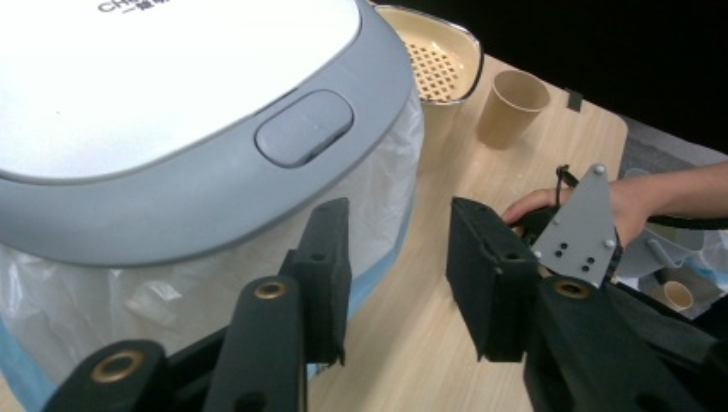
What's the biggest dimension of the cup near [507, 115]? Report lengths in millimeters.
~96 millimeters

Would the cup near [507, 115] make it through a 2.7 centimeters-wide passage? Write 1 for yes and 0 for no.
0

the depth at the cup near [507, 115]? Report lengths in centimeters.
~44.3 centimeters

